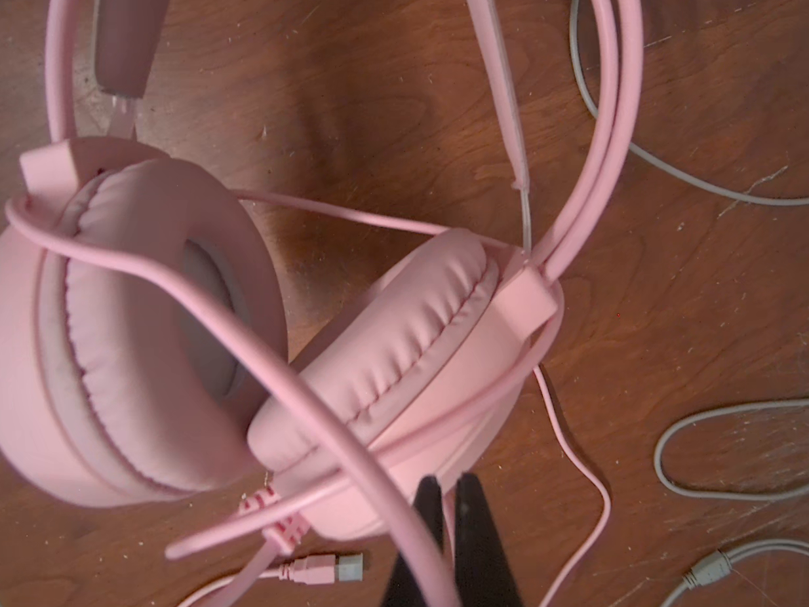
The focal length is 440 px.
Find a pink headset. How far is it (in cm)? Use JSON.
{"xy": [130, 409], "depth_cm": 10.9}
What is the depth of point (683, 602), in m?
0.333
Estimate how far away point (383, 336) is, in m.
0.119
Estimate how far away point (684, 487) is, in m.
0.314
